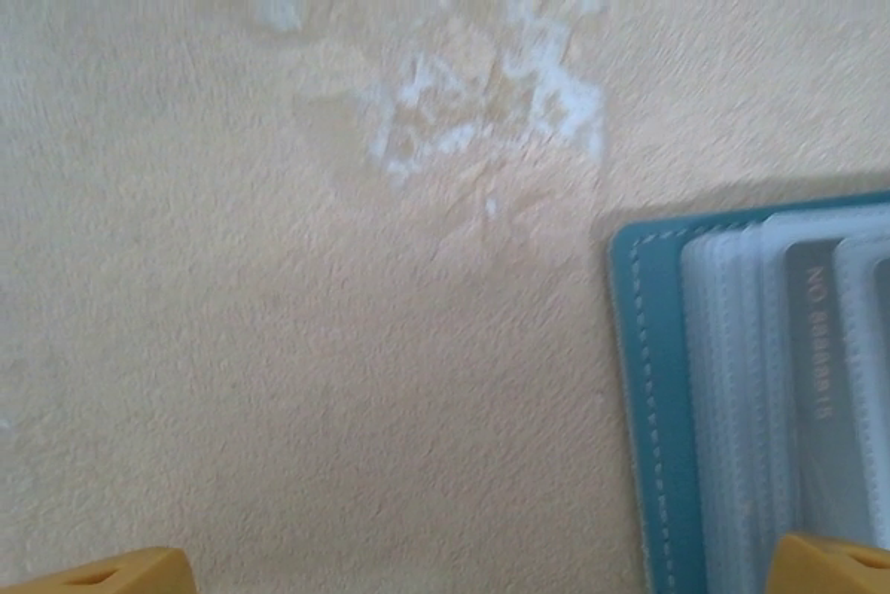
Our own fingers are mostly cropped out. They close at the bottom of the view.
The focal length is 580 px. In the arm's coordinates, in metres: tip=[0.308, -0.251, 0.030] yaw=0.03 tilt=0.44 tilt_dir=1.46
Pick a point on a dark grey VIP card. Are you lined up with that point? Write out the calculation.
Dark grey VIP card: pixel (828, 447)
Spot straight below the gripper: (470, 538)
Error right in the picture: about 0.060 m
Error up in the picture: about 0.019 m
Picture right, in the arm's axes = (cos(yaw), sin(yaw)) = (cos(0.03), sin(0.03)) = (1.000, 0.030)
Picture up, in the arm's axes = (-sin(yaw), cos(yaw)) = (-0.030, 1.000)
Move = error right * picture right + error up * picture up = 0.060 * (1.000, 0.030) + 0.019 * (-0.030, 1.000) = (0.059, 0.021) m
New position = tip + move = (0.308, -0.251) + (0.059, 0.021) = (0.367, -0.230) m
Distance to move = sqrt(0.059^2 + 0.021^2) = 0.063 m
Lined up (within 0.02 m)? 0.063 >= 0.02, so no
